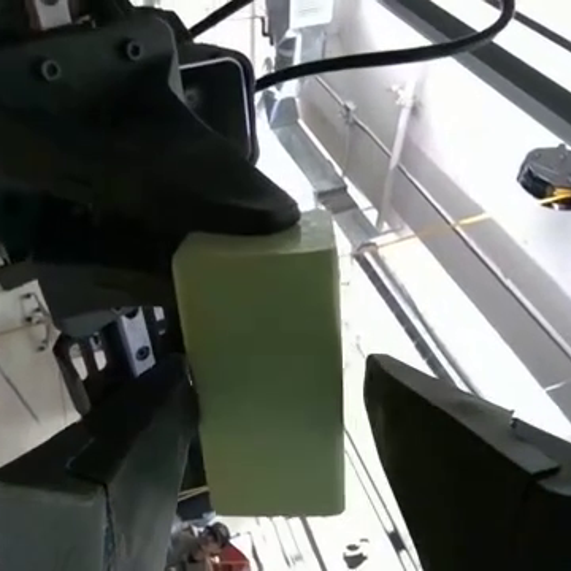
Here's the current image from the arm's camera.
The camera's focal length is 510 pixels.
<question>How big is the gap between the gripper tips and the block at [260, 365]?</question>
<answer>Around 0.012 m to the block at [260, 365].</answer>
